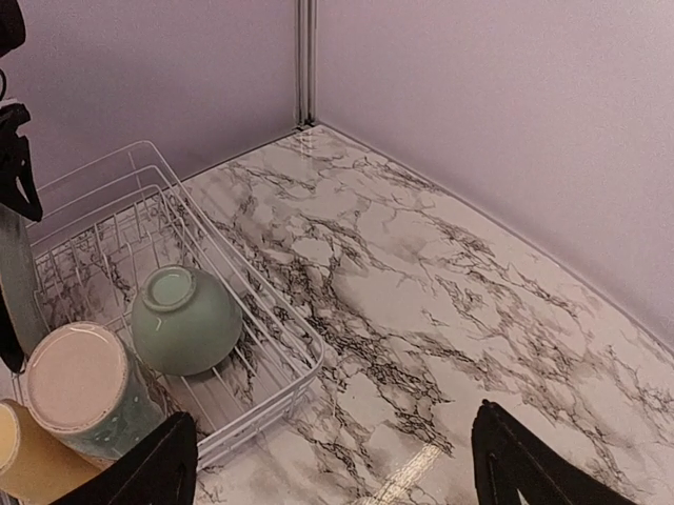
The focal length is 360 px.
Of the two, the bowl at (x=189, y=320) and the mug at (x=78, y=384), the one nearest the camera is the mug.
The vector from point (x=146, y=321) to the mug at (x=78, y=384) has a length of five inches.
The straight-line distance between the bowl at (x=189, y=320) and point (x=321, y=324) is six inches.
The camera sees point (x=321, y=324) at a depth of fifteen inches.
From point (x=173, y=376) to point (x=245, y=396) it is three inches.
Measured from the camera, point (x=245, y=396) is thirteen inches away.
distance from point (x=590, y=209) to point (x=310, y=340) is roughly sixteen inches
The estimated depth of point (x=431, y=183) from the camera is twenty-three inches.
